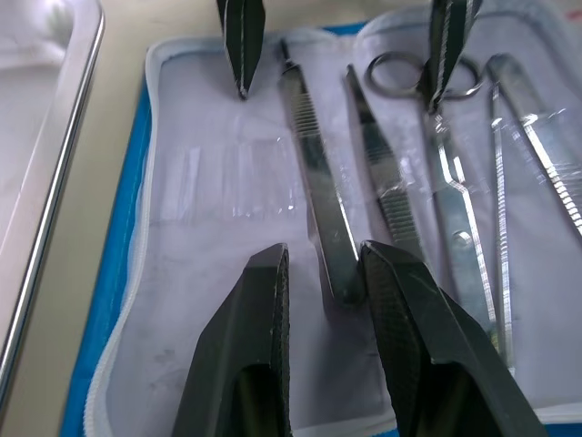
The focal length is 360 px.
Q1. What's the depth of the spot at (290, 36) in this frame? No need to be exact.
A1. Roughly 16 cm from the viewpoint.

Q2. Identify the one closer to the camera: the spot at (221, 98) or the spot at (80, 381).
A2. That would be the spot at (80, 381).

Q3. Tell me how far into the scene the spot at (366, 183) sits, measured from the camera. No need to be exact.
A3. 12 cm from the camera.

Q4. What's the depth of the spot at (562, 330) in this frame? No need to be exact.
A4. It's 9 cm away.

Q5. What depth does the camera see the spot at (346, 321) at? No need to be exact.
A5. Looks like 10 cm.

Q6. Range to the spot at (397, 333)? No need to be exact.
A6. Roughly 7 cm.

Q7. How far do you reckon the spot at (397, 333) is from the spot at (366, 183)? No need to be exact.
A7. Around 6 cm, point to point.

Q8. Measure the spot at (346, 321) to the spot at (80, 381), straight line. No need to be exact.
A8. Somewhere around 7 cm.

